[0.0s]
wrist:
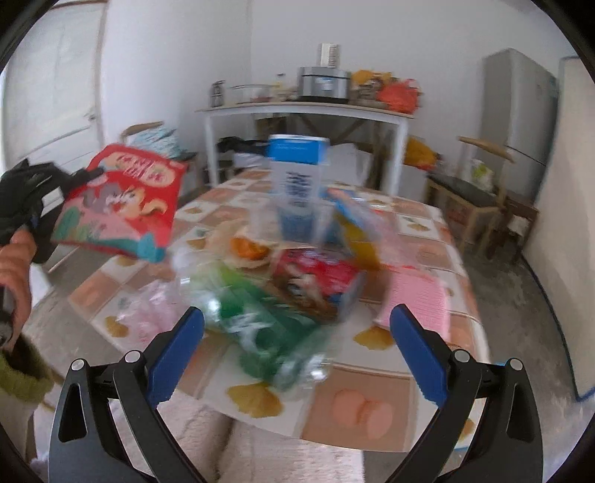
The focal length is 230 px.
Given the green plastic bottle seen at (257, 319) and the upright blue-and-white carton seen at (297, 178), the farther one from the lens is the upright blue-and-white carton.
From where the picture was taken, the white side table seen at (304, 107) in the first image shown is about 0.98 m away.
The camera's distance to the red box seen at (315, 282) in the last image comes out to 0.23 m.
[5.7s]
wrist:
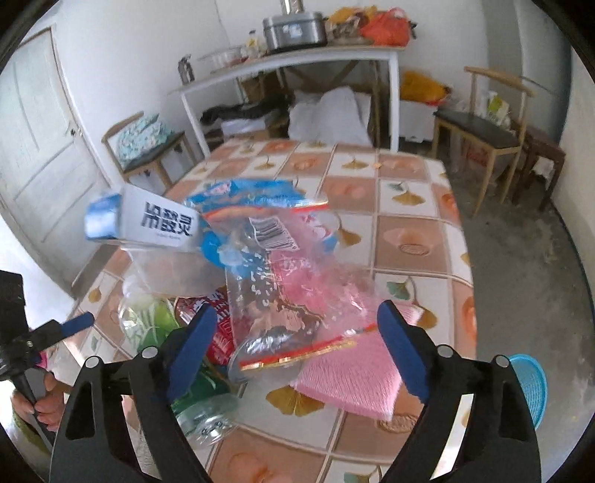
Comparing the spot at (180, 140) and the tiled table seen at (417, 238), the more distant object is the spot at (180, 140).
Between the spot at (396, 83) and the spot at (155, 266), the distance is 0.94 m.
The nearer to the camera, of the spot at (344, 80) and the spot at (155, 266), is the spot at (155, 266).
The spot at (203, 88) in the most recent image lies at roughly 1.61 m from the camera.
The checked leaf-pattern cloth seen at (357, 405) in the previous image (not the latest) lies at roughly 0.16 m from the camera.
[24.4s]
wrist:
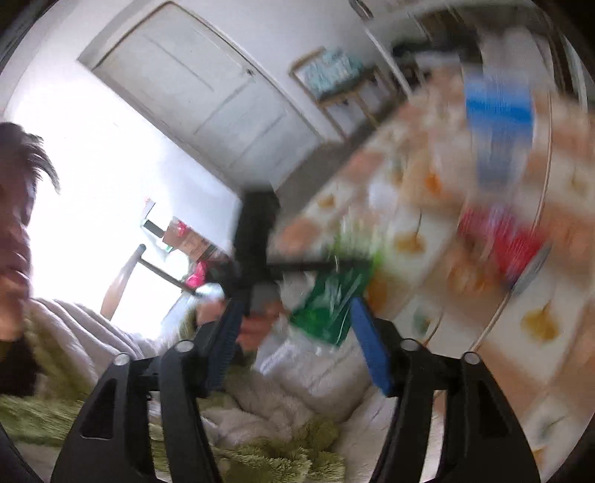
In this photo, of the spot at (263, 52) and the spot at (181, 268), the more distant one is the spot at (181, 268).
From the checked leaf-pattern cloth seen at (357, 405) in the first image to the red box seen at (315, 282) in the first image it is 0.13 m.
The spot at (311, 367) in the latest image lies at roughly 0.30 m from the camera.
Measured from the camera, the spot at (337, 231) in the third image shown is 0.37 m away.
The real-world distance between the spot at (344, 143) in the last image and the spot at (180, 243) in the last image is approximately 1.66 m.
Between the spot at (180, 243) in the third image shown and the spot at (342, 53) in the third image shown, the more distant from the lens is the spot at (180, 243) in the third image shown.
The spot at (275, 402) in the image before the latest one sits 0.17 m from the camera.
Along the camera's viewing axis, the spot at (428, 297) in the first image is 0.23 m out.
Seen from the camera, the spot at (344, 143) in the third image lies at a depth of 1.65 m.
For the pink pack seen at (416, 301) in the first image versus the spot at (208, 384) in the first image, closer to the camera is the spot at (208, 384) in the first image.
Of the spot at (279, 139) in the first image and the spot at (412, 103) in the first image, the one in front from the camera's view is the spot at (279, 139) in the first image.
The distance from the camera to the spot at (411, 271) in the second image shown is 0.24 m.
